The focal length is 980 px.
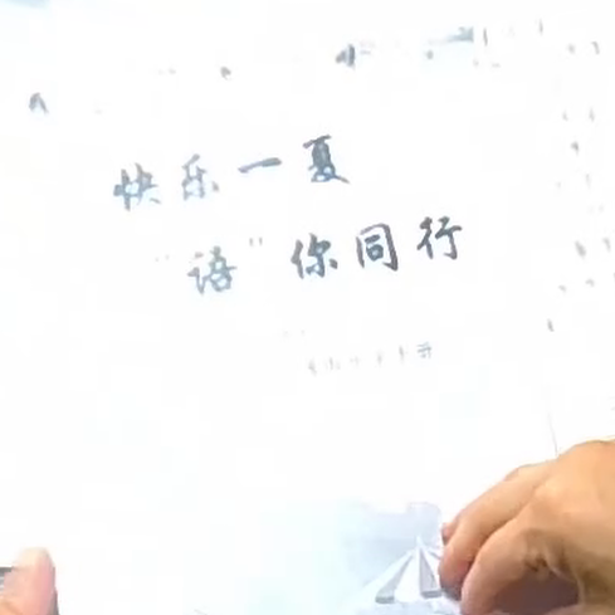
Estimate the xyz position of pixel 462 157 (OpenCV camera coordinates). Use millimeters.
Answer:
(67, -64, 449)

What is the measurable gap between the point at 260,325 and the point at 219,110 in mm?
100

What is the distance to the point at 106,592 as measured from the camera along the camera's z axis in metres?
0.358

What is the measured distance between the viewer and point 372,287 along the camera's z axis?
425 mm

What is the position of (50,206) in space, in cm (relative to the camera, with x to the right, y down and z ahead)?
(-11.1, -4.3, 43.4)

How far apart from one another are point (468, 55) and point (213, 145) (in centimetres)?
12.1

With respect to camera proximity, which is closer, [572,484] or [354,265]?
[572,484]

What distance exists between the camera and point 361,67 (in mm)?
461

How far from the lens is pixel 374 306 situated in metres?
0.423

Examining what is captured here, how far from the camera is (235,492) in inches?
15.49

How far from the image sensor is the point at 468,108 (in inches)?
17.98

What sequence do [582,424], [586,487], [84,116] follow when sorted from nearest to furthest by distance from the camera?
[586,487], [582,424], [84,116]

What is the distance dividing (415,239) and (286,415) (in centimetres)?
9.5

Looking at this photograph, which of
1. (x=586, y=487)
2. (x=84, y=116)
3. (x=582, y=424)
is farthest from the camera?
(x=84, y=116)

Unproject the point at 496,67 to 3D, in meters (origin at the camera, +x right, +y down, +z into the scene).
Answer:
(0.084, -0.105, 0.463)

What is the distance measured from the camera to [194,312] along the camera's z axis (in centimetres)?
42.0

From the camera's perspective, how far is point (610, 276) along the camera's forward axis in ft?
1.417

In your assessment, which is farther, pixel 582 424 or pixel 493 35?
pixel 493 35

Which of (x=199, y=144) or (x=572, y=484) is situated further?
(x=199, y=144)

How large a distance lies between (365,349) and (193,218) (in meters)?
0.094

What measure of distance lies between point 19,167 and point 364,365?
0.173m

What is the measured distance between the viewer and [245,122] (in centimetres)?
44.9

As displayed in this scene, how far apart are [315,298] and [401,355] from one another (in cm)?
4.4
